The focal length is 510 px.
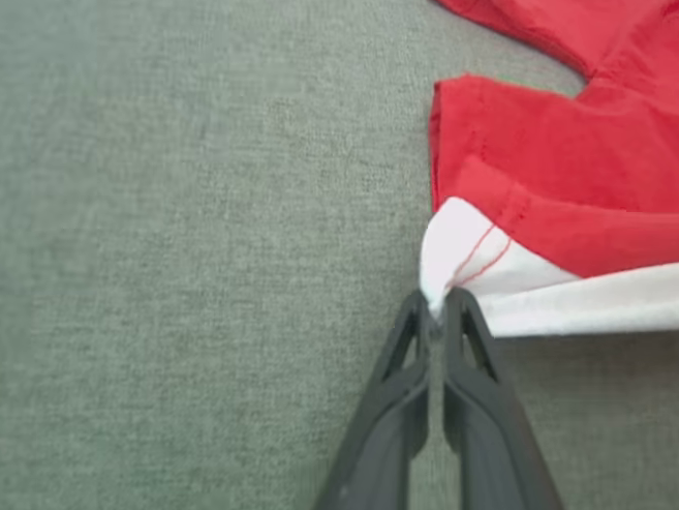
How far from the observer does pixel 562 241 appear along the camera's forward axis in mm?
147

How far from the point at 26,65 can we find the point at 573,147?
19.7 centimetres

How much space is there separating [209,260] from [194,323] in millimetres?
19

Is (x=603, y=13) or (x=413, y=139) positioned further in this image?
(x=603, y=13)

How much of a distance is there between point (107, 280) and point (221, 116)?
2.76 inches

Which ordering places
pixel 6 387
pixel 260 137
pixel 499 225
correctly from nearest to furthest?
1. pixel 6 387
2. pixel 499 225
3. pixel 260 137

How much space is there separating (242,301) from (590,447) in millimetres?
103

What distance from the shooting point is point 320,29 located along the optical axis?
0.225 m

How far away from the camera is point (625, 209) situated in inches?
6.41

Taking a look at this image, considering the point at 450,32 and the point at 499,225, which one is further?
the point at 450,32

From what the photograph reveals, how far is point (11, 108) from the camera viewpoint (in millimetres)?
178

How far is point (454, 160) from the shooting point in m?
0.170

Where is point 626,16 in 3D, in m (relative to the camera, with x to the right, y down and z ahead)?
(0.146, -0.123, 0.237)

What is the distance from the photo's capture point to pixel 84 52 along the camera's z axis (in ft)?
0.655

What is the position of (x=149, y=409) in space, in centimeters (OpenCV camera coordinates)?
(-4.4, 3.6, 12.7)

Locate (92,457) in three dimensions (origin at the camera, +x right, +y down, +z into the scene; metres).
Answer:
(-0.054, 0.045, 0.121)

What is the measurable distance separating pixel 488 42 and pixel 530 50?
2.2 cm

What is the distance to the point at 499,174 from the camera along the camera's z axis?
16.6 cm

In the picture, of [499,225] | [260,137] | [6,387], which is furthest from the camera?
[260,137]

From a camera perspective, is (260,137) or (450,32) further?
(450,32)

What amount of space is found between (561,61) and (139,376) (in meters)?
0.227

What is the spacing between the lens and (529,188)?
0.551ft

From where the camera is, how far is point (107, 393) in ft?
0.422
